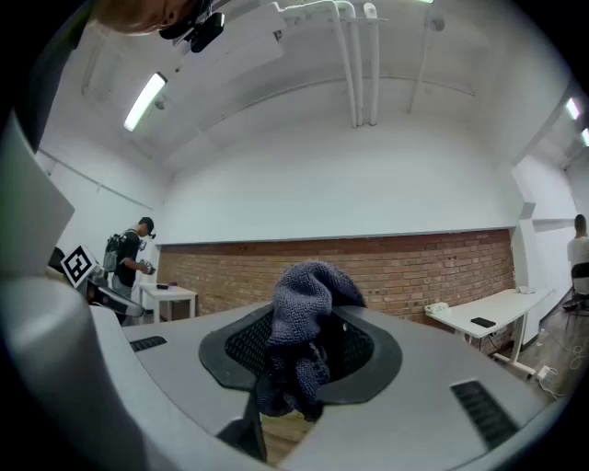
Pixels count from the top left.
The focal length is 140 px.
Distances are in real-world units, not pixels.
Q1. Measure how far pixel (314, 132) and pixel (309, 112) are from each other. Round it.
A1. 39 centimeters

Q2. Please identify which of pixel (234, 179) and pixel (391, 286) is nearest the camera.
A2. Pixel (391, 286)

Q3. the depth at pixel (419, 187)? Round it.
A3. 97 centimeters

Q4. Given pixel (280, 313) and pixel (314, 132), return the one closer to the camera.
A4. Pixel (280, 313)

Q5. Length of the straight line joining pixel (234, 179) and pixel (391, 286)? Round it.
A5. 206 centimeters

Q6. Based on this photo, what's the distance between pixel (419, 187) and pixel (280, 313)? Round it.
A6. 145 centimeters

